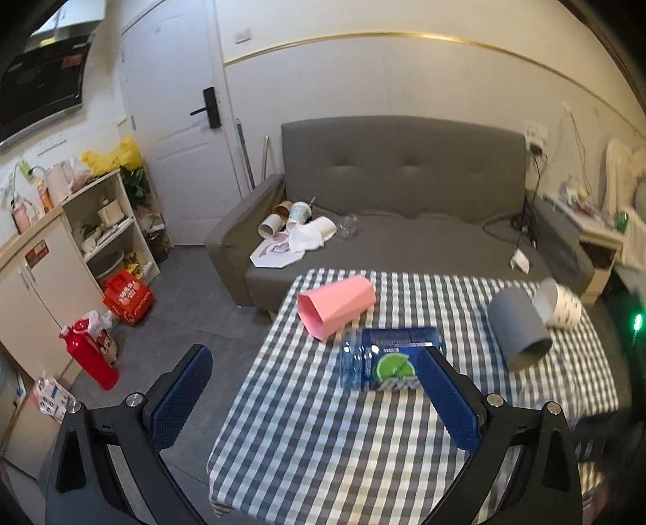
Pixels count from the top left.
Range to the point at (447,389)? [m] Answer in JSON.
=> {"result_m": 0.077}
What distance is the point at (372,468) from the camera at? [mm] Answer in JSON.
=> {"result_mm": 185}
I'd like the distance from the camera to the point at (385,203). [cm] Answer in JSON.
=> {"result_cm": 102.5}
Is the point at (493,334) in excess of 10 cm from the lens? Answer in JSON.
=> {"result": true}
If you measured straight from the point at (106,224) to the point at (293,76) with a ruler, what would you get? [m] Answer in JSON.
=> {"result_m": 1.368}
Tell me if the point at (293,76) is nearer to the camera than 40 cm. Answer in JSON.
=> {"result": false}
